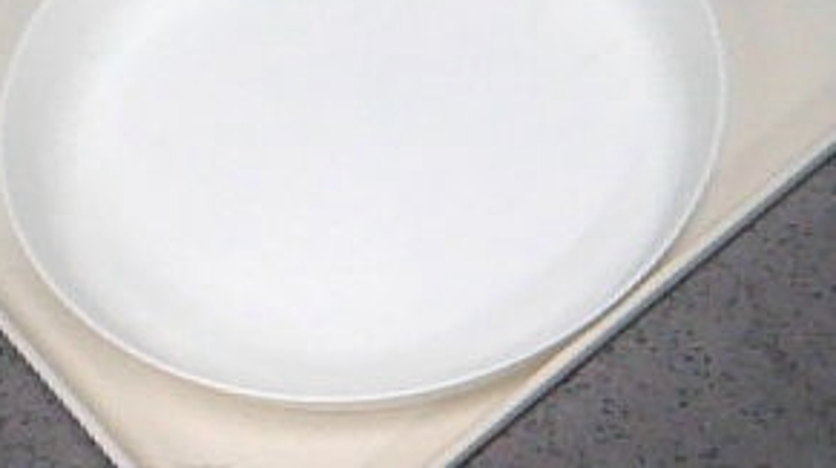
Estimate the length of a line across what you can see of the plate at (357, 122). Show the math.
True size ≈ 18.2 cm
Edge pixels: (1, 120), (722, 120)
Apparent size = 722 - 1 = 721 px
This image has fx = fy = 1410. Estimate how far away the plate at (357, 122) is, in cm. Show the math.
Distance = focal length × true size / apparent size = 1410 × 18.2 / 721 = 35.6 cm
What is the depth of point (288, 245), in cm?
35.4
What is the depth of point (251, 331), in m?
0.342
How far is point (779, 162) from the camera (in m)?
0.354
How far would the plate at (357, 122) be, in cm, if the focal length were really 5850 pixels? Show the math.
Distance = focal length × true size / apparent size = 5850 × 18.2 / 721 = 147.7 cm
